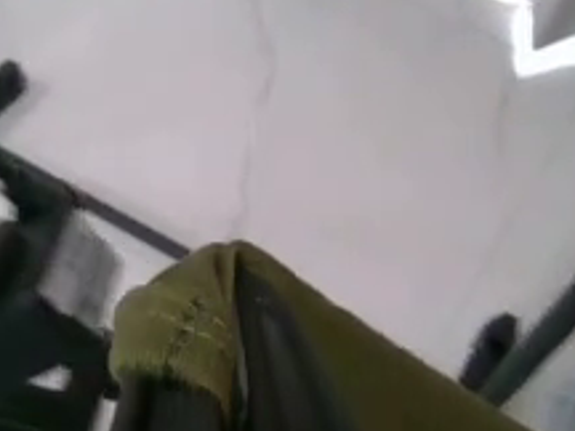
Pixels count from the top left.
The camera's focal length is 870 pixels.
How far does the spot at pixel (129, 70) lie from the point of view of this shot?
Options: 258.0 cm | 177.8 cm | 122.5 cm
122.5 cm
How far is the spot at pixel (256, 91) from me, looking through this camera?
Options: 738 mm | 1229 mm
1229 mm
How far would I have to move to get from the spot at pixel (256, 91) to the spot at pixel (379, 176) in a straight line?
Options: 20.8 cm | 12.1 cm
20.8 cm
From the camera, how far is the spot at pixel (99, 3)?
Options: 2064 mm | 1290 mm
1290 mm
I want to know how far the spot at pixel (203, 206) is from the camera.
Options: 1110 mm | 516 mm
1110 mm
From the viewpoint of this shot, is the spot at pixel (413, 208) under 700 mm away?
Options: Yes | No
No
